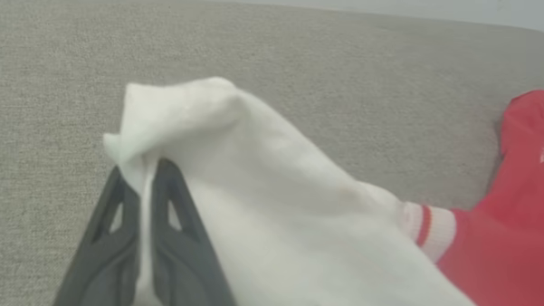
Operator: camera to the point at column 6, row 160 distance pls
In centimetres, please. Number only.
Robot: 19.0
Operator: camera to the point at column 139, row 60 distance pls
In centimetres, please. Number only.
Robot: 29.2
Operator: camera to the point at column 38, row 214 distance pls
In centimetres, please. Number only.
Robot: 17.5
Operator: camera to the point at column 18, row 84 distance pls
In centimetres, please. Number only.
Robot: 23.4
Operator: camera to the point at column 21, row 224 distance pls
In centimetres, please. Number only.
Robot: 16.9
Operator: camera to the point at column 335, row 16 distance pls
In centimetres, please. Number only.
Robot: 47.6
